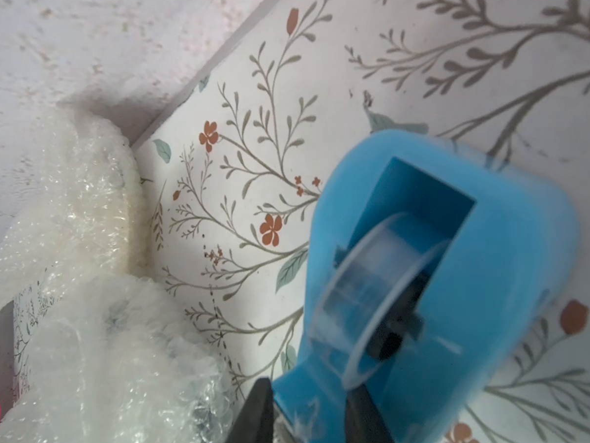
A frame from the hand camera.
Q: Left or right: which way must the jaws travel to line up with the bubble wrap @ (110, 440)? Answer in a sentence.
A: To grasp the bubble wrap @ (110, 440), the jaws have to slide left.
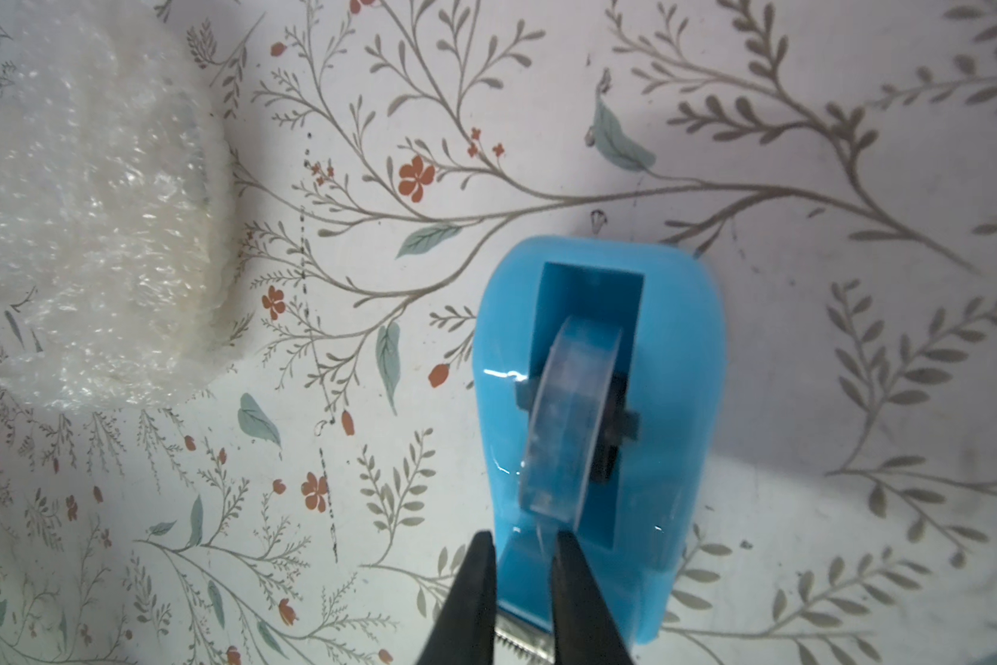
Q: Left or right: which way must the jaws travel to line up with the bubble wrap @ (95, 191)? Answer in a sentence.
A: To grasp the bubble wrap @ (95, 191), the jaws have to slide left.
